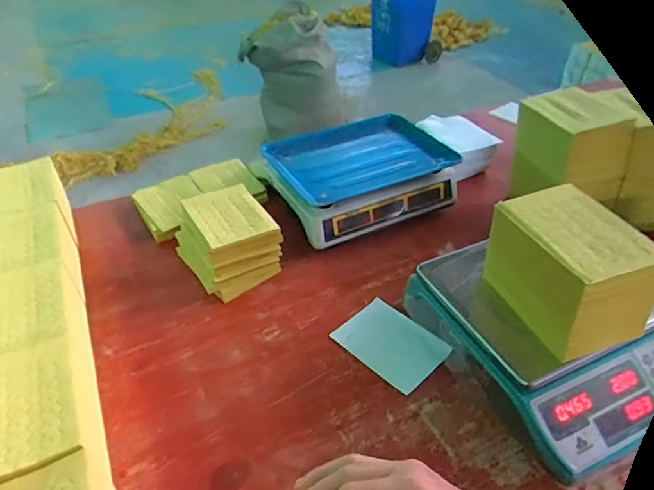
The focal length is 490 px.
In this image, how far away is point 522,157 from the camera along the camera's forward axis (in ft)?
3.143

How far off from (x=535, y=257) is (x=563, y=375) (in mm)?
139

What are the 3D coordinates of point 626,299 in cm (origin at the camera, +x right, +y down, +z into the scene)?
(33.6, 6.1, 55.0)

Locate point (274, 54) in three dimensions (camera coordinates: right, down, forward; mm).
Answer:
(-259, -943, 2441)

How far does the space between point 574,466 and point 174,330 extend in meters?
0.561

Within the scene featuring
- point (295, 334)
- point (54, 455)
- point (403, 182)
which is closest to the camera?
point (54, 455)

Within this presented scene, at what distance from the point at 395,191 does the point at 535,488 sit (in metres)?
0.535

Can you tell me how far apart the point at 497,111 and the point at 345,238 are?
0.795m

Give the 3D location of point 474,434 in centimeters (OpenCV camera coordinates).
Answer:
(18.4, 23.6, 60.4)

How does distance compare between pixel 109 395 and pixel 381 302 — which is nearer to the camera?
pixel 109 395

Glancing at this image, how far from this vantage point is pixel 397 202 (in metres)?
0.917

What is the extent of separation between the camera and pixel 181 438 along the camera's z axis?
0.613 metres

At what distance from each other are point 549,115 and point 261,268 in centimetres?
58.4

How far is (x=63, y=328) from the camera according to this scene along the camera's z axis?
0.597 m

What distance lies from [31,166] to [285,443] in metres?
0.676

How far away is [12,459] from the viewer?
1.560 feet

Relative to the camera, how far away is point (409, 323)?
746 millimetres

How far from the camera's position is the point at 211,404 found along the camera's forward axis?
65.0cm

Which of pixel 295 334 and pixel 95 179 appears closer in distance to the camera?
pixel 295 334

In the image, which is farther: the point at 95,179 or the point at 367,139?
the point at 95,179

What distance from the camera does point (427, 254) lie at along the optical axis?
2.969ft

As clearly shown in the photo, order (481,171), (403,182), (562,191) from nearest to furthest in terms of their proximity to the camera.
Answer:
(562,191), (403,182), (481,171)

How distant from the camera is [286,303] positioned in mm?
783
